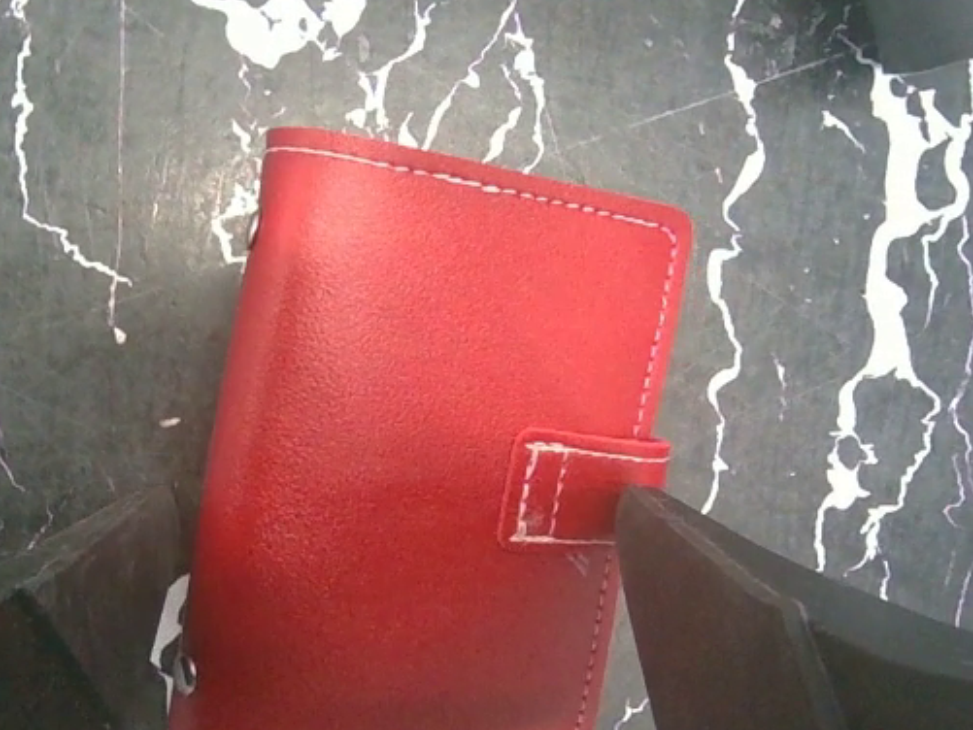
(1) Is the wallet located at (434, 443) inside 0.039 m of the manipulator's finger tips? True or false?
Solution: true
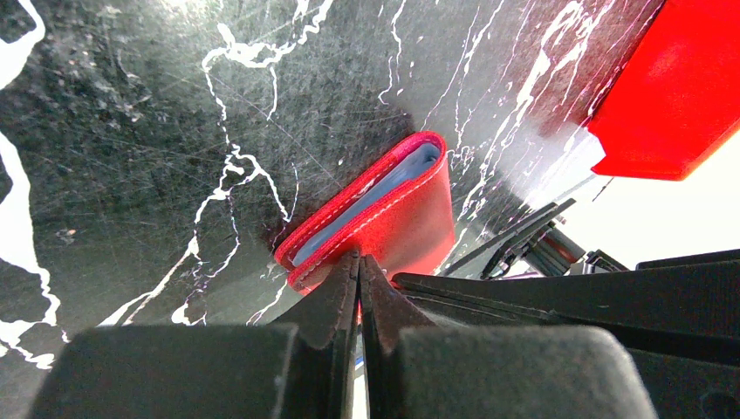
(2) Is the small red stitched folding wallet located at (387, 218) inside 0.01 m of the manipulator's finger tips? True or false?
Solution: false
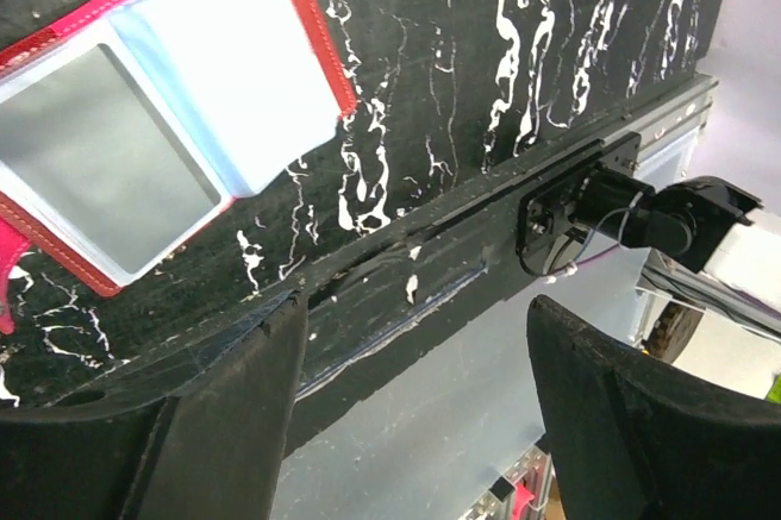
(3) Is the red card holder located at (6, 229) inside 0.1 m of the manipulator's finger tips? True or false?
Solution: false
